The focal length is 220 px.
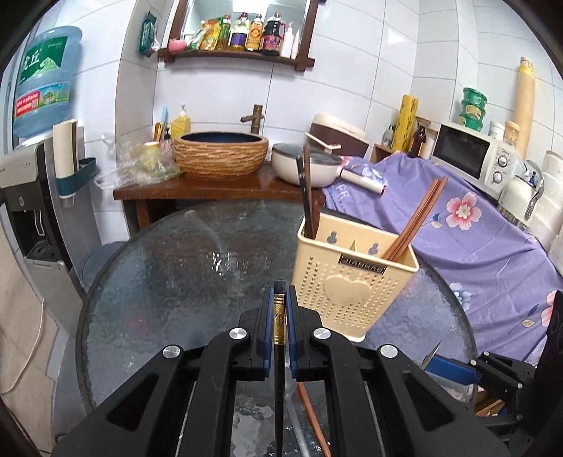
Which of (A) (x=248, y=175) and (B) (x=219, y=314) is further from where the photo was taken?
(A) (x=248, y=175)

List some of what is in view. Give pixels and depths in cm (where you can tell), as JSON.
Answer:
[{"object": "water dispenser", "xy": [25, 197]}, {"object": "woven basin", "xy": [219, 154], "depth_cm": 65.5}, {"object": "brown chopstick", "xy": [309, 404], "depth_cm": 20.0}, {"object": "purple-covered counter", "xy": [475, 246]}, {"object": "black chopstick", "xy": [279, 316]}, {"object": "round glass table", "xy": [159, 281]}]

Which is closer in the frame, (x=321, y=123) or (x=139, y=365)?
(x=139, y=365)

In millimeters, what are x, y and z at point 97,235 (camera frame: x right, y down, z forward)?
(-821, -3, 707)

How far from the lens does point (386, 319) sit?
1.091ft

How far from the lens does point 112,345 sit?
206mm

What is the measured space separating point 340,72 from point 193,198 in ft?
3.310

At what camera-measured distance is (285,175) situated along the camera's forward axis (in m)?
0.785

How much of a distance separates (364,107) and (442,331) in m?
1.208

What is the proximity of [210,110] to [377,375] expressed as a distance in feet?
3.792

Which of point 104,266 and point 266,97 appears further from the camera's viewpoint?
point 266,97

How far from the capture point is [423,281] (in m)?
0.435

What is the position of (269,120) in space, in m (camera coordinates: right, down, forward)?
(-0.061, -0.600, 1.005)

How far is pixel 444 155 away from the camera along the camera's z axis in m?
0.779

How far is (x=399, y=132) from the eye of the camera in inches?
39.05

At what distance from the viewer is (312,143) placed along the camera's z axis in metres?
0.920

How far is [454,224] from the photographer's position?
2.086ft

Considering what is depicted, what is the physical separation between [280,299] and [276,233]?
1.340ft
